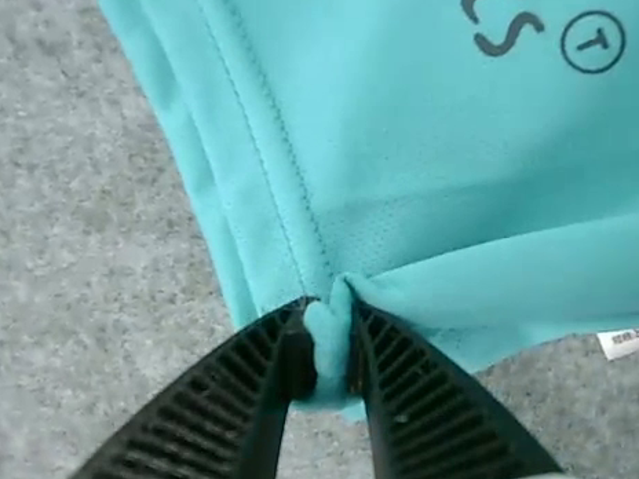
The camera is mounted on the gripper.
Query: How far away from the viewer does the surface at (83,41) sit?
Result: about 14.8 centimeters
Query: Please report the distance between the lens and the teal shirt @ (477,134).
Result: about 13.0 centimeters
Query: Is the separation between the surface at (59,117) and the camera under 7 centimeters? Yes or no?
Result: no
